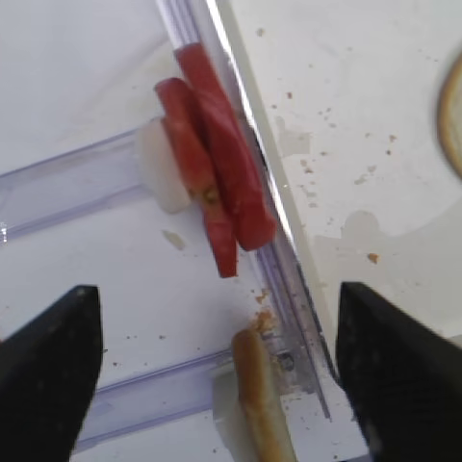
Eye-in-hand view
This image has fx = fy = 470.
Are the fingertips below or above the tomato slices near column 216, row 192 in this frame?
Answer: Below
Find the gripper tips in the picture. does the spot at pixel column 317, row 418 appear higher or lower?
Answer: Lower
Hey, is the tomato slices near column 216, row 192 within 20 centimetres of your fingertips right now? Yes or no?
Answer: Yes
